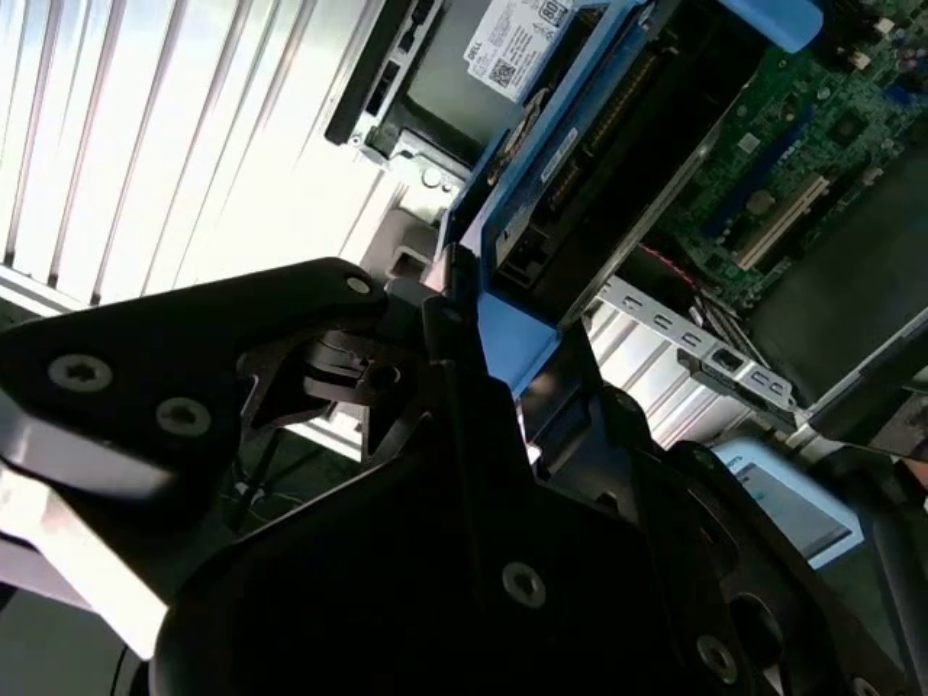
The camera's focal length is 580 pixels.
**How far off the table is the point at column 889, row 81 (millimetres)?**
16

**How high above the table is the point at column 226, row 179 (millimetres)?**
0

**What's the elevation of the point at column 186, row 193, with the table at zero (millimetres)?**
0

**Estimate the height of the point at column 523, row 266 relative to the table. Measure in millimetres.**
333

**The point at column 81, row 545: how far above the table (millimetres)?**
424

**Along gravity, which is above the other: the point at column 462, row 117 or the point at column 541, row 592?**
point at column 541, row 592

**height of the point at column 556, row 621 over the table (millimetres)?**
425

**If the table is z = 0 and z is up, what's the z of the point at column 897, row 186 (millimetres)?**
40

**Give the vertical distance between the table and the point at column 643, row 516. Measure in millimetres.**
401

